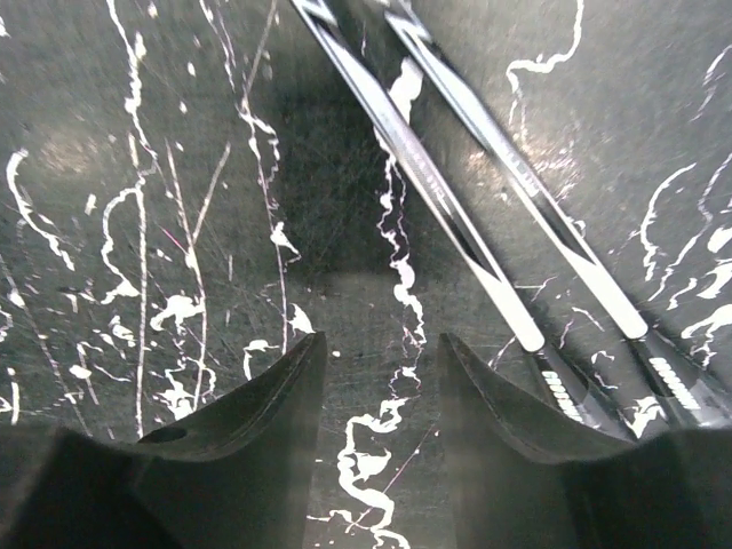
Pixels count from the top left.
depth of the spot at column 625, row 196
The camera is 144 millimeters from the spot at column 625, row 196.
How distant is the spot at column 618, row 209 from the spot at column 625, row 196?
About 5 millimeters, straight-line.
For this image, is the spot at column 618, row 209 less than 200 millimeters away from the camera? True or false?
true
